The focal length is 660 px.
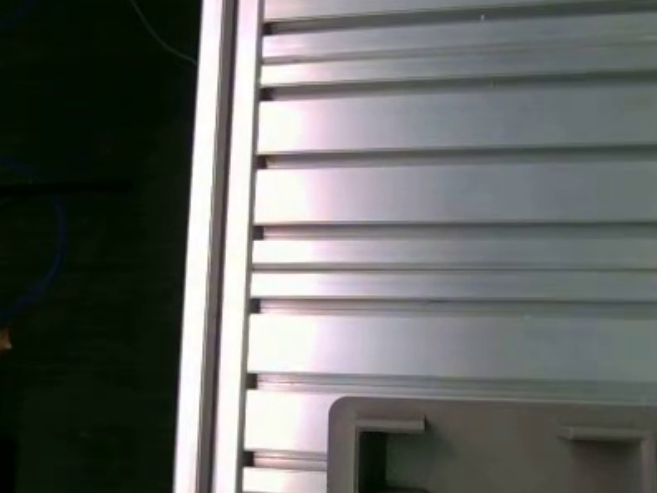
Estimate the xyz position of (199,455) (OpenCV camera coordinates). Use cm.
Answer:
(-6.4, 10.4, 31.8)

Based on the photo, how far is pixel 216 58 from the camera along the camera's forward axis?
1.161ft

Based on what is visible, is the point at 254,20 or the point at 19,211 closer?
the point at 254,20

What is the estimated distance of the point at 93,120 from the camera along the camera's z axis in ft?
4.503

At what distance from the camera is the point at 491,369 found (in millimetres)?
323

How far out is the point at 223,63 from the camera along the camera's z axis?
35.4 centimetres

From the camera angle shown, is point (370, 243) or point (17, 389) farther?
point (17, 389)

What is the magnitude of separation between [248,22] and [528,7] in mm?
145

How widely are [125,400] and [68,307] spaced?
0.217m

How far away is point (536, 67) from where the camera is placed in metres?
0.342

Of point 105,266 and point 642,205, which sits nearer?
point 642,205

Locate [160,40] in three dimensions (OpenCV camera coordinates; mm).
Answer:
(-354, -431, 1397)

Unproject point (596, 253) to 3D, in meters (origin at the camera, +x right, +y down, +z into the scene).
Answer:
(0.135, 0.004, 0.335)

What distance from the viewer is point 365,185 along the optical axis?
33.6cm

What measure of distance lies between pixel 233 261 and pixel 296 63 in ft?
0.353

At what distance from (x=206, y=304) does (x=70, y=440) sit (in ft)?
3.523

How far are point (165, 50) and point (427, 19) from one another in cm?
115.1

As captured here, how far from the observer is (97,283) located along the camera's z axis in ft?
4.229

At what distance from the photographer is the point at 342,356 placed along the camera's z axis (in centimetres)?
32.4

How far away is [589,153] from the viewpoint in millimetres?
340

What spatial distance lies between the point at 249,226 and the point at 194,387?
0.282 ft
